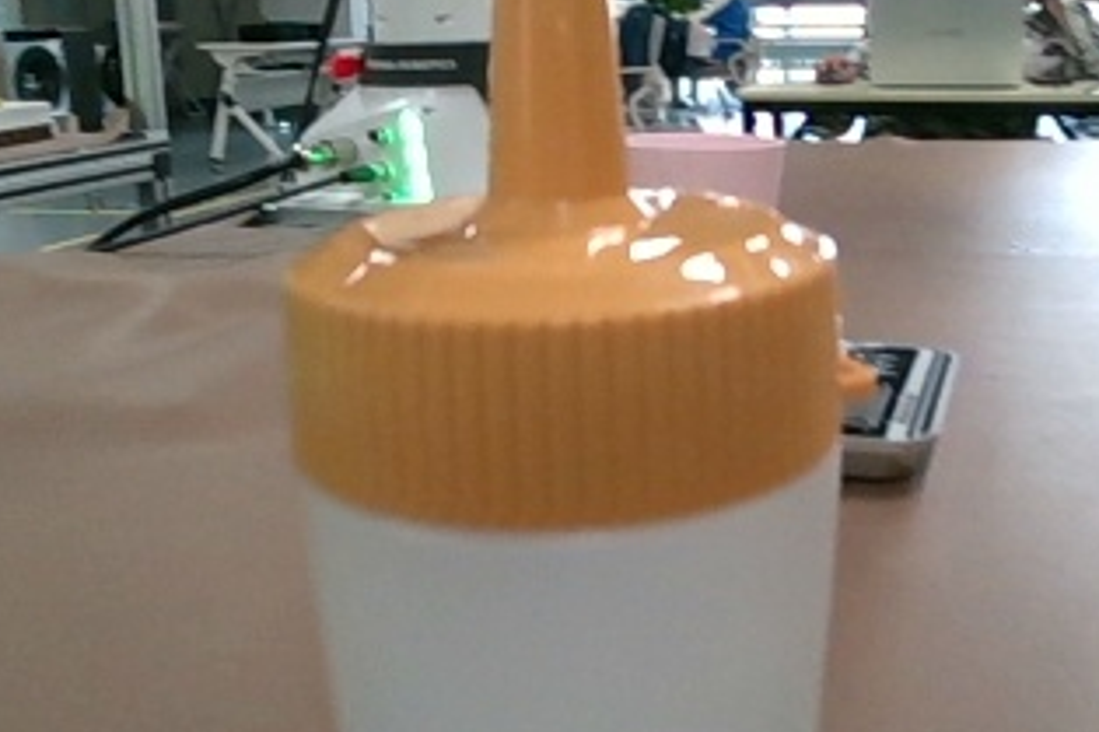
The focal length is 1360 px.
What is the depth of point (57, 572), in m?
0.45
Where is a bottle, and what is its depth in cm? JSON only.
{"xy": [568, 376], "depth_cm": 11.5}
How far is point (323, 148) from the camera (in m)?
1.15
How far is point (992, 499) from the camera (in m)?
0.50
